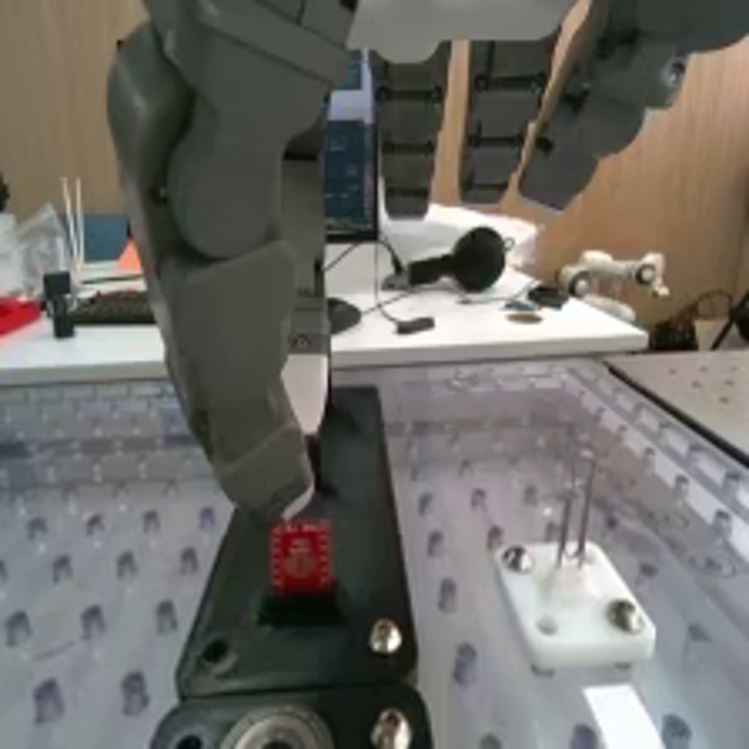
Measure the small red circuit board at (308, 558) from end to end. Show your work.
True size ≈ 1.8 cm
Edge pixels: (272, 558), (329, 558)
Apparent size = 329 − 272 = 57 px
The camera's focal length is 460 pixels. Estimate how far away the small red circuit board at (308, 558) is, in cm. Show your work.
Depth = focal length × true size / apparent size = 460 × 1.8 / 57 = 14.5 cm
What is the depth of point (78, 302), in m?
0.935
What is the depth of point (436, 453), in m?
0.246
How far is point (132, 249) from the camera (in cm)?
96.0
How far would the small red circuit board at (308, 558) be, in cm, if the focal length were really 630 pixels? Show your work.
Depth = focal length × true size / apparent size = 630 × 1.8 / 57 = 19.9 cm
